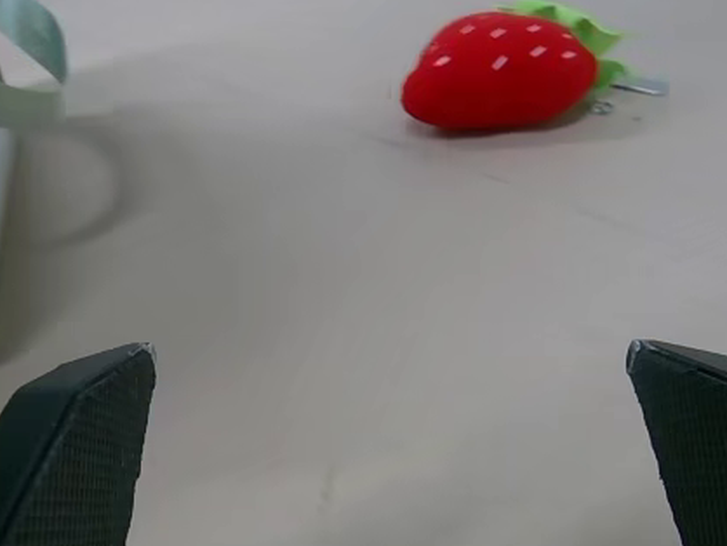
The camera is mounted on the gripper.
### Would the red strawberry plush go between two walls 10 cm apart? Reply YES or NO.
YES

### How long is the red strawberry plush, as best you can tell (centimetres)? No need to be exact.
Probably 10 cm.

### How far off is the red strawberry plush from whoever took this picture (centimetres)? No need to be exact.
I'd say 35 cm.

